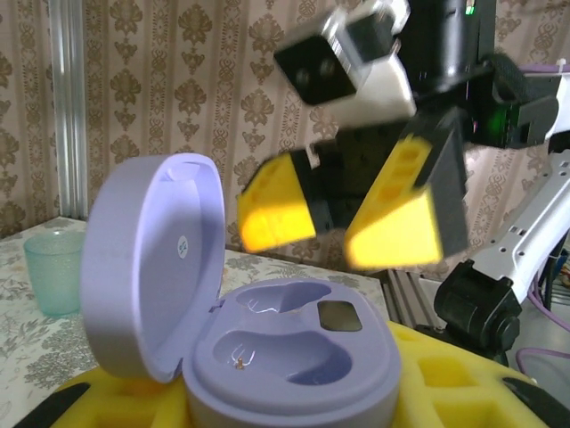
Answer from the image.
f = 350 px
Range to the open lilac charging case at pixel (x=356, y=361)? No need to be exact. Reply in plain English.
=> Looks like 0.06 m.
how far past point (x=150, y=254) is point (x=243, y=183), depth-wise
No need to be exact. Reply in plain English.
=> Estimated 0.68 m.
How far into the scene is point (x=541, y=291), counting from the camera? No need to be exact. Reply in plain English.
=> Close to 0.68 m.
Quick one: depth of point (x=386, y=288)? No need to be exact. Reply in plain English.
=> Its depth is about 0.70 m.
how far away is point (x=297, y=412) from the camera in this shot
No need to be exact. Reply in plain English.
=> I'd say 0.05 m.
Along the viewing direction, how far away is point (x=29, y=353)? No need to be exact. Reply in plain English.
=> It's about 0.39 m away.
